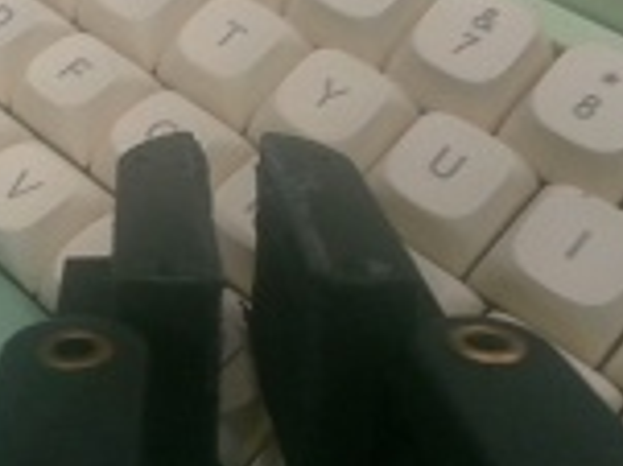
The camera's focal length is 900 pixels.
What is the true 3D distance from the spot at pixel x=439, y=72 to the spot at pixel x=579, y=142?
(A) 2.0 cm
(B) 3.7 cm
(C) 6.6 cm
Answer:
A
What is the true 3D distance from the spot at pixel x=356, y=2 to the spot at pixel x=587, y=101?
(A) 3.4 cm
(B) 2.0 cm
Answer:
A
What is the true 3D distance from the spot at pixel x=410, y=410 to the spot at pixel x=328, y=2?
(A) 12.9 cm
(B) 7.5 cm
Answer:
B
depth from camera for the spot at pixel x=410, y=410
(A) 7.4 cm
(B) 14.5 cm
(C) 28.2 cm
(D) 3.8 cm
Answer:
A
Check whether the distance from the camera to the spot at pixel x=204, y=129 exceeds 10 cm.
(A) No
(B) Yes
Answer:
B
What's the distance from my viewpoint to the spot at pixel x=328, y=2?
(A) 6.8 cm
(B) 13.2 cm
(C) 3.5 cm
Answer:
B
